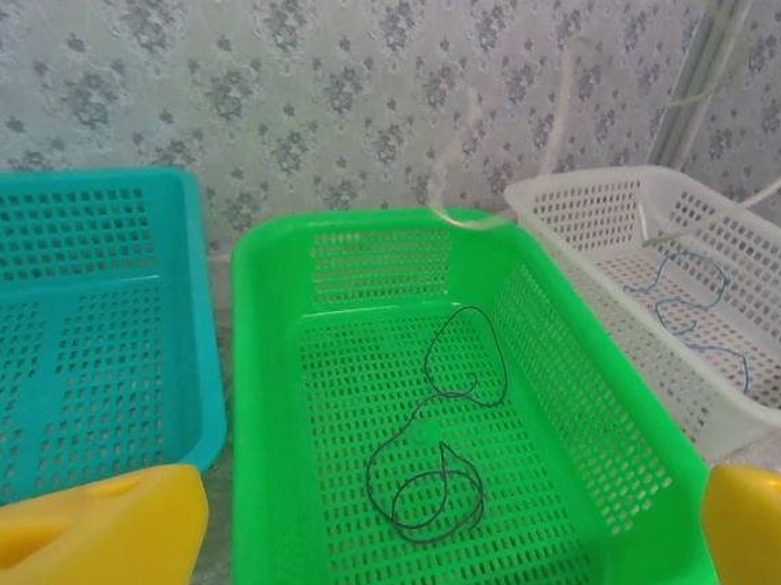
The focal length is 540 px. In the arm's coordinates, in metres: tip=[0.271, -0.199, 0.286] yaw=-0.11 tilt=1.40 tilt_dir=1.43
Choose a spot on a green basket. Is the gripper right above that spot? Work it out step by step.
Green basket: at (589, 536)
Where the gripper would land: below the picture
Error right in the picture ≈ 0.135 m
Error up in the picture ≈ 0.152 m
Picture right, in the arm's axes = (cos(yaw), sin(yaw)) = (cos(-0.11), sin(-0.11)) = (0.994, -0.110)
Picture up, in the arm's axes = (-sin(yaw), cos(yaw)) = (0.110, 0.994)
Move = error right × picture right + error up × picture up = 0.135 × (0.994, -0.110) + 0.152 × (0.110, 0.994) = (0.151, 0.136) m
New position = tip + move = (0.271, -0.199) + (0.151, 0.136) = (0.422, -0.063) m
Distance to move = √(0.151² + 0.136²) = 0.203 m
Lined up (within 0.02 m)? 0.203 ≥ 0.02, so no
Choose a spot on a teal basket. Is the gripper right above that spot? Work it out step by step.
Teal basket: at (111, 382)
Where the gripper would land: below the picture
Error right in the picture ≈ -0.235 m
Error up in the picture ≈ 0.246 m
Picture right, in the arm's axes = (cos(yaw), sin(yaw)) = (cos(-0.11), sin(-0.11)) = (0.994, -0.110)
Picture up, in the arm's axes = (-sin(yaw), cos(yaw)) = (0.110, 0.994)
Move = error right × picture right + error up × picture up = -0.235 × (0.994, -0.110) + 0.246 × (0.110, 0.994) = (-0.207, 0.270) m
New position = tip + move = (0.271, -0.199) + (-0.207, 0.270) = (0.064, 0.071) m
Distance to move = √((-0.207)² + 0.270²) = 0.340 m
Lined up (within 0.02 m)? 0.340 ≥ 0.02, so no
